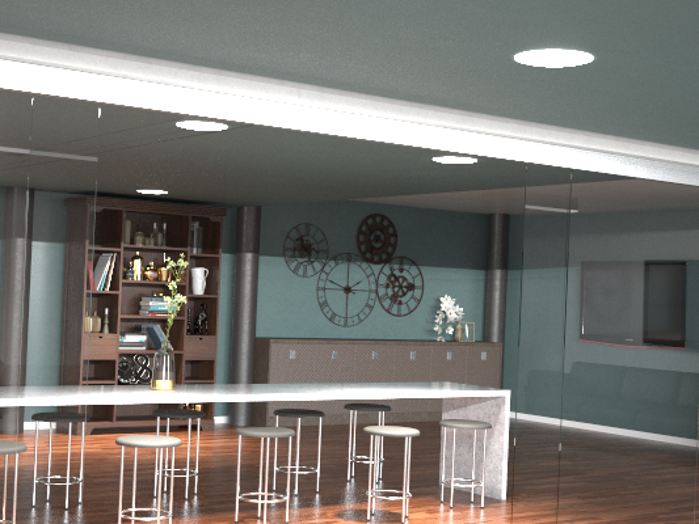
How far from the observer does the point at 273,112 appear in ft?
14.2

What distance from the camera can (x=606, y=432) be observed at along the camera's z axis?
545cm

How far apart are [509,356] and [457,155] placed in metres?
6.85

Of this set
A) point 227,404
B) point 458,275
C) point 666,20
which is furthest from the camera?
point 458,275

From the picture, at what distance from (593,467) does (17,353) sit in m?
2.83

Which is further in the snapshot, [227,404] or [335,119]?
[227,404]

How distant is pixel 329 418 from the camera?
11.2m

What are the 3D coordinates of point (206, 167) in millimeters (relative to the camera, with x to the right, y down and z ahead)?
(-906, -602, 7365)

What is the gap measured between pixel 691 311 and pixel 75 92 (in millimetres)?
3358

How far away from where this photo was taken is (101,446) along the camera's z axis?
9004 mm

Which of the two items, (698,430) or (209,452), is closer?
(698,430)

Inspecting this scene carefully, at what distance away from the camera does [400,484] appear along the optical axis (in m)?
7.83

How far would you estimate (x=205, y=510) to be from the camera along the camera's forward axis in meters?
6.58

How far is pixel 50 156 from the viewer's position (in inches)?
152

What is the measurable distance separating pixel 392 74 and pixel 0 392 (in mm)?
1699

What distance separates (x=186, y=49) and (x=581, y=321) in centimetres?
244

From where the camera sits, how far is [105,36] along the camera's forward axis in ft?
11.9

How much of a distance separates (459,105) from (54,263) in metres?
1.74

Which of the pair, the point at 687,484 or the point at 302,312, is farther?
the point at 302,312

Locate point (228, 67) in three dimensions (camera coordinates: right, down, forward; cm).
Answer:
(-42, -68, 405)

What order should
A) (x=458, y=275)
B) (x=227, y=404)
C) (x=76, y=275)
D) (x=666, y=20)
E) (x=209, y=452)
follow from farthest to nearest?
(x=458, y=275)
(x=227, y=404)
(x=209, y=452)
(x=76, y=275)
(x=666, y=20)

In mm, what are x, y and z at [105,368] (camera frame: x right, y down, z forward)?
(-2090, 916, 9913)

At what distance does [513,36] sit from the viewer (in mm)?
3397
